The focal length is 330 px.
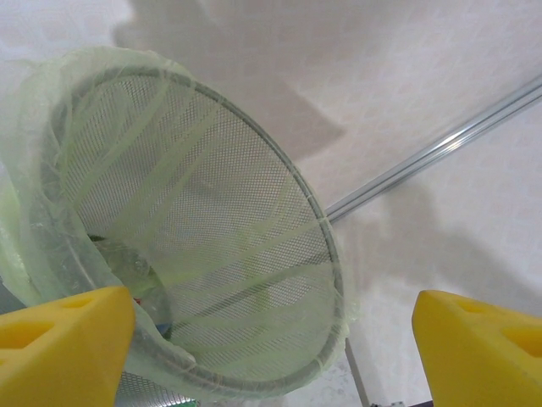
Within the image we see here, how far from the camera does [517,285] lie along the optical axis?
2.067 feet

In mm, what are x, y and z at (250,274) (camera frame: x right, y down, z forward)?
(-23, 85, 390)

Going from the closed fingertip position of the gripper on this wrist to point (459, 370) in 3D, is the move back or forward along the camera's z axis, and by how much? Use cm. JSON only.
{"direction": "back", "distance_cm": 2.3}

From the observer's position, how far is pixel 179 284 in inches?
18.14

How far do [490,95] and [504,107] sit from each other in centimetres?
5.5

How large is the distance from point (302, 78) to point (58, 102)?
1.363 feet

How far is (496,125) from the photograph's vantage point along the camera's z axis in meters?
0.717

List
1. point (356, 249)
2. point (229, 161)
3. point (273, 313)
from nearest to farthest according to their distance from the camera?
1. point (273, 313)
2. point (229, 161)
3. point (356, 249)

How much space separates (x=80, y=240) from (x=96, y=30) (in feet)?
1.159

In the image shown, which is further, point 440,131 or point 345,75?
point 440,131

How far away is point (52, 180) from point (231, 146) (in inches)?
8.93

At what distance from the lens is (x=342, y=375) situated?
27.79 inches

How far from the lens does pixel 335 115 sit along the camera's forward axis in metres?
0.616

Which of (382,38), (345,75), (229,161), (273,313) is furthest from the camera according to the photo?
(345,75)

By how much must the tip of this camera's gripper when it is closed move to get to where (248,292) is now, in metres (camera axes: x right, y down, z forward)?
(-0.026, 0.074, 0.288)

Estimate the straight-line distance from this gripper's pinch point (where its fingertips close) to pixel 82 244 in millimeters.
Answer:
99

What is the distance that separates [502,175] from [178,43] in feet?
2.227

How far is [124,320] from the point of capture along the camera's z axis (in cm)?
9.1

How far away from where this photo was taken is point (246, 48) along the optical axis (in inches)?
17.95

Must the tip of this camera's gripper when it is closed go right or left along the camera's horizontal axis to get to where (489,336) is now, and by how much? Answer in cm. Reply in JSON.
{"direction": "right", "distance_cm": 4.3}

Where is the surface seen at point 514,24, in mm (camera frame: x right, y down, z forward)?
(389, -283, 524)

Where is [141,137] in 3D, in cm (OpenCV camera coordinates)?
(-12.3, -6.1, 31.6)

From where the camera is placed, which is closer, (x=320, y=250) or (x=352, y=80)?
(x=320, y=250)

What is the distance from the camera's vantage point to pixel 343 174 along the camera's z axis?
800 millimetres

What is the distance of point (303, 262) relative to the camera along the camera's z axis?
1.133 ft

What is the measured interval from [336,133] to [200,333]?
1.486ft

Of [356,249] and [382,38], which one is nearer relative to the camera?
[382,38]
